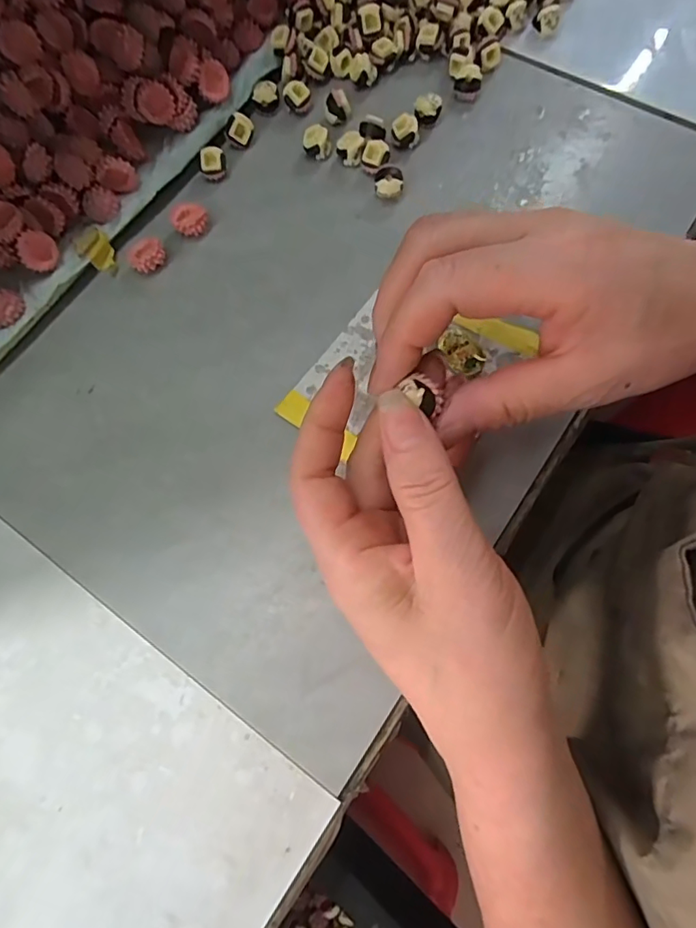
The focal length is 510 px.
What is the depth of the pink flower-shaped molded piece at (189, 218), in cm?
29.0
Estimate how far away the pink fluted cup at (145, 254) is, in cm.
28.5
